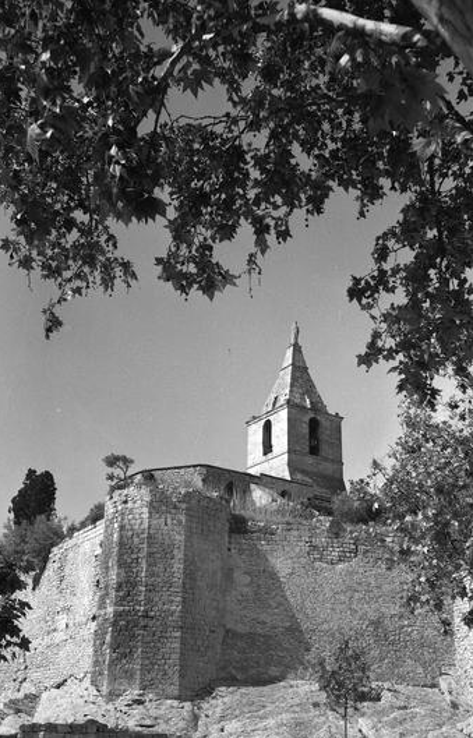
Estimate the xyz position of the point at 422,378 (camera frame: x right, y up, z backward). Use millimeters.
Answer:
(1758, -93, -7589)

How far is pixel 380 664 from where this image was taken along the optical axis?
21.7 metres

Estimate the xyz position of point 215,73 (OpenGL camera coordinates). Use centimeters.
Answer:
(-19, 270, -738)

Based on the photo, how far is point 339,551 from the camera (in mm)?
23394

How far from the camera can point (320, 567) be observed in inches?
902

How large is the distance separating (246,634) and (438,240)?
624 inches

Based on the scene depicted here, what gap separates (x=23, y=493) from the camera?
3676 cm

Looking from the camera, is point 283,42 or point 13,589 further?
point 13,589

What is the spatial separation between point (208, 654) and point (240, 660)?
1.04 meters

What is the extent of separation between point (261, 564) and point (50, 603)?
6.45m

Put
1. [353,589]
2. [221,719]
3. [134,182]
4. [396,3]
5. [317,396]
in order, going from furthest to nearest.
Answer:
[317,396]
[353,589]
[221,719]
[396,3]
[134,182]

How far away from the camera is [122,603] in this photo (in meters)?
19.4

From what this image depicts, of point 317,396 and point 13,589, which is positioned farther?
point 317,396

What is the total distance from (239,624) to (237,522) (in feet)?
9.39

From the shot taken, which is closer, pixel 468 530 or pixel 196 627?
pixel 468 530

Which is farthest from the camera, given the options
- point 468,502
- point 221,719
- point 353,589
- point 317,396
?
point 317,396

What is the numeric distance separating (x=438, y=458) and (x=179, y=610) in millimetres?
8955

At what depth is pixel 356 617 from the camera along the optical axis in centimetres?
2238

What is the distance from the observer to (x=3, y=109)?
692 centimetres

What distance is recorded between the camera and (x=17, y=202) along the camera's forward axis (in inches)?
292

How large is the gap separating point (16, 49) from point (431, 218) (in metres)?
3.82

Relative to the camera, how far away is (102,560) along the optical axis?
67.0 feet

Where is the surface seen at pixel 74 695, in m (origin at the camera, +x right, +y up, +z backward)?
(-3.80, -7.66, -18.73)
